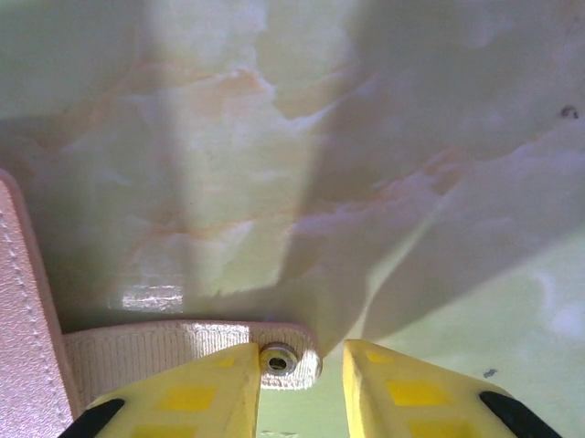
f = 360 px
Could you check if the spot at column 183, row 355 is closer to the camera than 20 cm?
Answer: Yes.
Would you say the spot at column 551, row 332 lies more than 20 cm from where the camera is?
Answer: No.
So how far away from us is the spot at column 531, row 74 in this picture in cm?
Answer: 7.7
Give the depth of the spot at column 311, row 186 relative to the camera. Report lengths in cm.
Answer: 8.3
